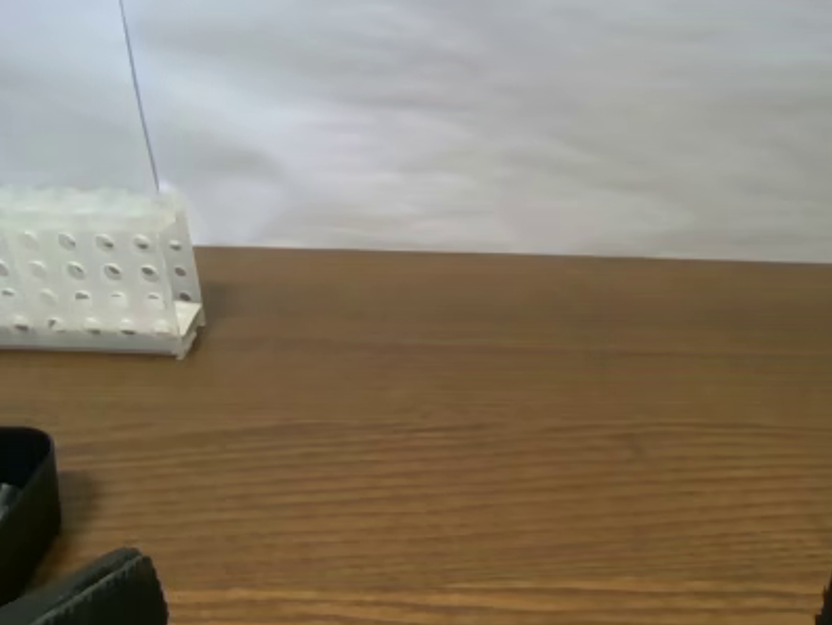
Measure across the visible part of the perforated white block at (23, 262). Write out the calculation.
Real size ≈ 10.3 cm
Opposite edges: (21, 347), (26, 188)
Size in the image = √((26 − 21)² + (347 − 188)²) = 159 px
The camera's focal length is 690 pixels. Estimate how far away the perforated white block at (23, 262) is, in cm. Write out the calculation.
Distance from the camera = focal length × real size / size in the image = 690 × 10.3 / 159 = 44.7 cm
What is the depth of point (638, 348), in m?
0.516
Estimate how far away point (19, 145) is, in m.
0.547
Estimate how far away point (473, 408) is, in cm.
43.6
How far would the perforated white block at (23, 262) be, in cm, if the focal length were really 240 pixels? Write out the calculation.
Distance from the camera = focal length × real size / size in the image = 240 × 10.3 / 159 = 15.5 cm
